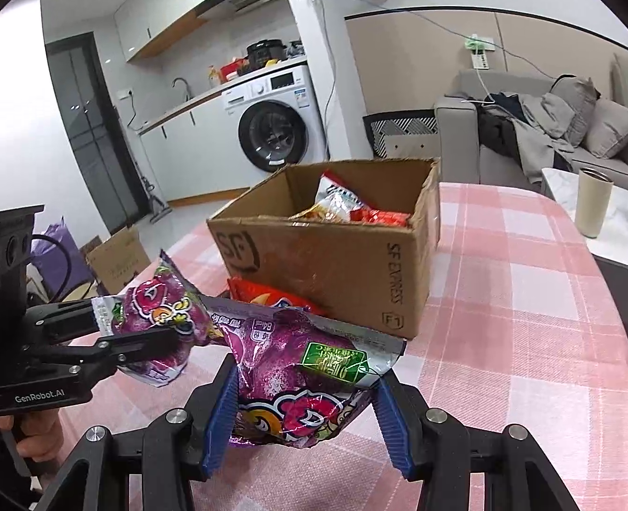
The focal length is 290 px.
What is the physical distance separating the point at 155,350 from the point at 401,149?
2790mm

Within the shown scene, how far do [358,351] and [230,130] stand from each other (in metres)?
2.482

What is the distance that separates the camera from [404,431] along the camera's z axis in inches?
2.68

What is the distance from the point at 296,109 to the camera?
6.223 feet

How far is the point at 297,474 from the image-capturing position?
6.28 inches

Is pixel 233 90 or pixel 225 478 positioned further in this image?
pixel 233 90

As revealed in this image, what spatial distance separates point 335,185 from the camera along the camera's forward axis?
362 mm

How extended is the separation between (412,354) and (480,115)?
64.95 inches

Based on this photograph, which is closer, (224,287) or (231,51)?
(224,287)

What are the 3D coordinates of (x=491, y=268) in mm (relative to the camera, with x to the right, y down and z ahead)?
(214, 9, 300)

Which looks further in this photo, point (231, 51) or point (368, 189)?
point (231, 51)

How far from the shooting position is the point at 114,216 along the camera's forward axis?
2.527 meters

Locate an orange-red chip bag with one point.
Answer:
[269, 301]

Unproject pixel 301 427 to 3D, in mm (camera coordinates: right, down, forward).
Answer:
(-4, 66, 97)

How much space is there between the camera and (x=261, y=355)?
0.111 metres

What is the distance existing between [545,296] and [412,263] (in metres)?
0.196

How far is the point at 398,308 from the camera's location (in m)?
0.227

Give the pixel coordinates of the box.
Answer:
[339,266]

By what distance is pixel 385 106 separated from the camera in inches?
95.86
